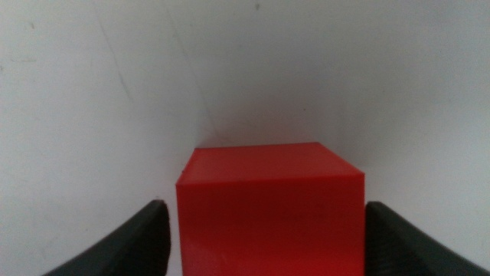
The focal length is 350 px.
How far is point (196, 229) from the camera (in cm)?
9.4
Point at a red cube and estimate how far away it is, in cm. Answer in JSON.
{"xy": [271, 198], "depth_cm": 9.5}
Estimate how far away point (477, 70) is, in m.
0.141
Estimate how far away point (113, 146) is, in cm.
13.6
